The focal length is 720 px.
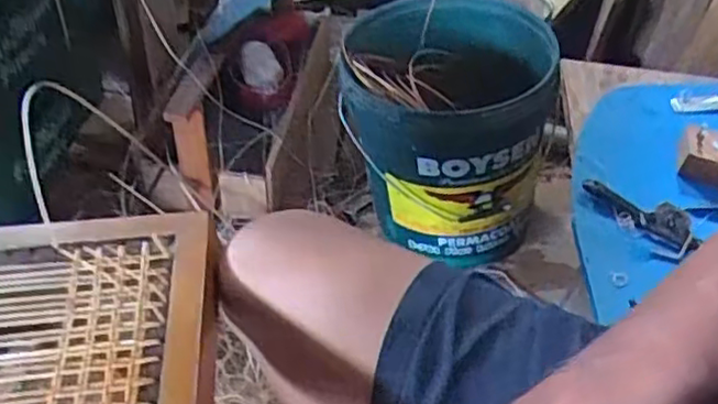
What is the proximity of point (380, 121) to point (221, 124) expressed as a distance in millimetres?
444

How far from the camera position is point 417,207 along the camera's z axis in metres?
1.01

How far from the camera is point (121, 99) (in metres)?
1.51

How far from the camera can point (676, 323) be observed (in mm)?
337

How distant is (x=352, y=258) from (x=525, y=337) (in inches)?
5.73

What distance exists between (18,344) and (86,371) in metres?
0.05

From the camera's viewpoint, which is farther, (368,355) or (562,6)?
(562,6)

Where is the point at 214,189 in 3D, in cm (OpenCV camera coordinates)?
(-23.0, -1.9, 123.3)

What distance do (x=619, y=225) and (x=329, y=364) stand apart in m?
0.38

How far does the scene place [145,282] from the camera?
540 millimetres

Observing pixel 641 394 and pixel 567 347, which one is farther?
pixel 567 347

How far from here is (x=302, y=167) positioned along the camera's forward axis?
4.207 ft

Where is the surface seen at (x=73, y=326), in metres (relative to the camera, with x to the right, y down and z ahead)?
(-0.188, 0.083, 0.516)

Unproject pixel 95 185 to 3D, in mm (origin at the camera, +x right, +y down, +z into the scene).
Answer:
(-425, -26, 1263)

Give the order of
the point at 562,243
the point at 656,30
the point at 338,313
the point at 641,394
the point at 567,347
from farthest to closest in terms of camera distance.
the point at 656,30
the point at 562,243
the point at 338,313
the point at 567,347
the point at 641,394

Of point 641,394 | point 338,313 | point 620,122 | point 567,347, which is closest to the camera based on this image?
point 641,394

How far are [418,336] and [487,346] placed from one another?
0.05 metres

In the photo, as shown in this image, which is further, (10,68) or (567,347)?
(10,68)

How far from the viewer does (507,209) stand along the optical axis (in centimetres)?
102.5

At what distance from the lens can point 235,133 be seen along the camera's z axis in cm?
133.4

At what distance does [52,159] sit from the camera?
1.26 meters

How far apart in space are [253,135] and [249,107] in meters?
0.18

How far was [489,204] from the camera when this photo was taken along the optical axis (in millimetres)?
1007
